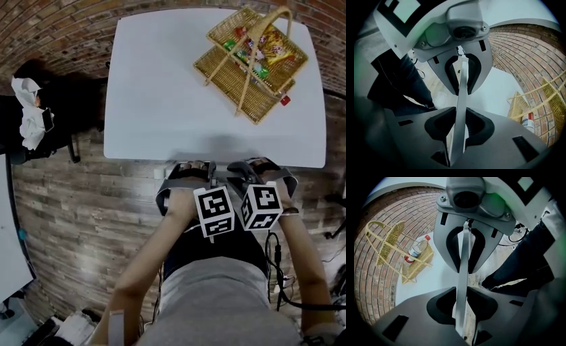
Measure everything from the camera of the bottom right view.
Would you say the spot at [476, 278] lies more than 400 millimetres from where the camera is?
yes
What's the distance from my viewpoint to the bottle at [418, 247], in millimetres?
227 millimetres
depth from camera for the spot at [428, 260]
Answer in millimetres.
212 millimetres
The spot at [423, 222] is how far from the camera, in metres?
0.497 metres
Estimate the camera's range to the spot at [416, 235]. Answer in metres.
0.452 metres
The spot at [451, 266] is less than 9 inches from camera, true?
yes
